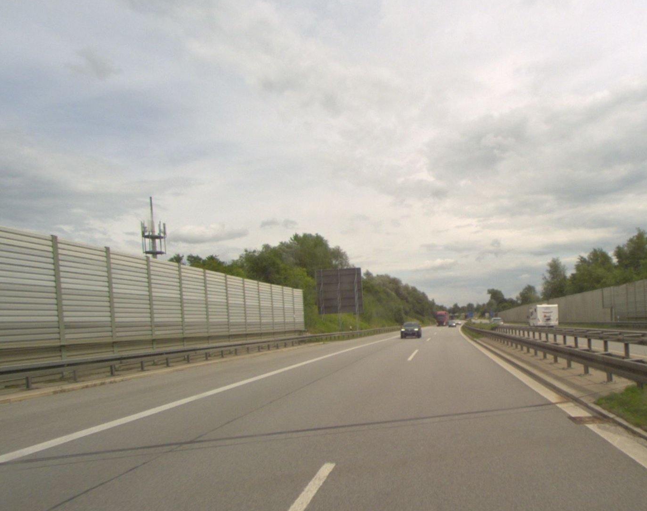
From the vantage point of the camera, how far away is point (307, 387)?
436 inches

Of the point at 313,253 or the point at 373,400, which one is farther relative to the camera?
the point at 313,253

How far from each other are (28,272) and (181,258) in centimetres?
3314

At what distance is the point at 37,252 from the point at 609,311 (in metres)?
49.0

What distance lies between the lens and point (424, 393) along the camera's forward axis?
9.09 metres

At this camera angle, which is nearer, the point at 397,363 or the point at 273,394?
the point at 273,394

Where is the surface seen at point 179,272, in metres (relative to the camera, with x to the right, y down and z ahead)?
(-5.75, 0.89, 20.64)

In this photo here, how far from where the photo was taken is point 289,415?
7830 mm

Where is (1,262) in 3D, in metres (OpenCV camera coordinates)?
(-7.81, 0.39, 13.50)

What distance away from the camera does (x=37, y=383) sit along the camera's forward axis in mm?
13701

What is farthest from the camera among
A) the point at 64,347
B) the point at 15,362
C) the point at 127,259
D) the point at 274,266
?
the point at 274,266

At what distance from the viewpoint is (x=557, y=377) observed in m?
9.41

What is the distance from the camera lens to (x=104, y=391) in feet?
41.8

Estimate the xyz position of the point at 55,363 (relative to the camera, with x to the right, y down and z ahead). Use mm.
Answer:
(-7341, 3258, 14320)

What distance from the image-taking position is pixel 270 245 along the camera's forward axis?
81192 millimetres

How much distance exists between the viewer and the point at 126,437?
23.4 ft

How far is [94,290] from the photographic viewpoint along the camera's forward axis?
53.1ft

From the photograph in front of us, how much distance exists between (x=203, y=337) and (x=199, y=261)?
1043 inches

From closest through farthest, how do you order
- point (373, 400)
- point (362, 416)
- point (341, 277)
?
point (362, 416)
point (373, 400)
point (341, 277)

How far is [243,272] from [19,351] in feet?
94.0

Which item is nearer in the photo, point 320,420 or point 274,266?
point 320,420

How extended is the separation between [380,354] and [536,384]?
11458 mm

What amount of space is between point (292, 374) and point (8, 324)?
7165 millimetres
